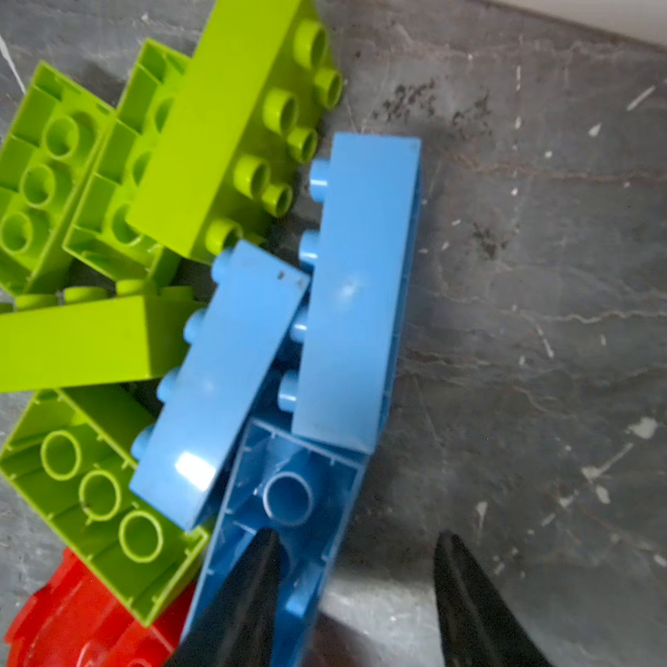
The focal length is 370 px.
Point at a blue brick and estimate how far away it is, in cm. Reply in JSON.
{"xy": [236, 334], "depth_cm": 8.6}
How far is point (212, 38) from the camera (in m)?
0.086
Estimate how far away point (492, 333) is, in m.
0.106
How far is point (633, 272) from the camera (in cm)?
10.0
